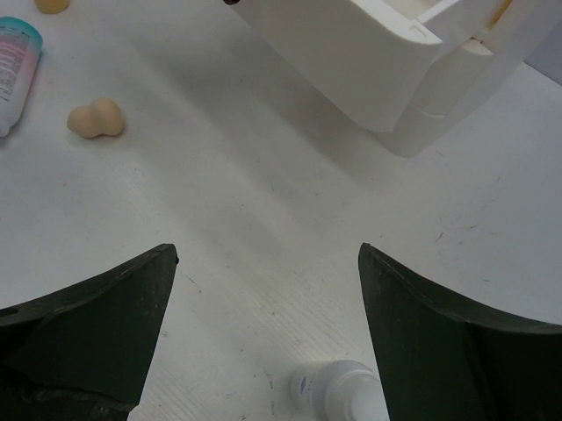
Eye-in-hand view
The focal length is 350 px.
- If the arm drove the camera straight at either of the small white bottle seen at (342, 395) or the tube at the same speed, which would leave more time to stop before impact?
- The tube
- In a mirror-image copy of this photo, is the small white bottle seen at (342, 395) to the left or right of the tube?
- Left
- Copying the photo's arrangement of the small white bottle seen at (342, 395) and the tube onto a shelf, which side would the small white bottle seen at (342, 395) occupy, right or left?
- Right
- Of the sponge and the small white bottle seen at (342, 395), is the sponge the one that isn't nearer the camera?
- Yes
- For someone facing the lens head-on, which arm, right or left, could reach the sponge without crossing their body?
- Right
- Should a centred tool travel away from or towards the left side of the frame to grab the sponge?
- Towards
